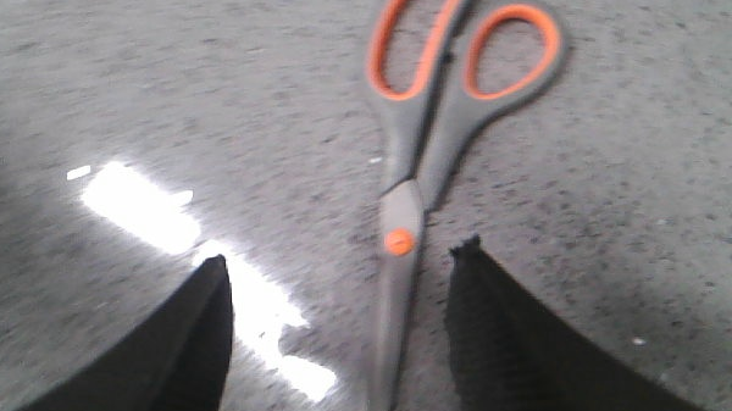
lateral correction for the scissors seen at (430,121): right
the scissors seen at (430,121) forward offset from the gripper tips along the approach axis (cm): 12.5
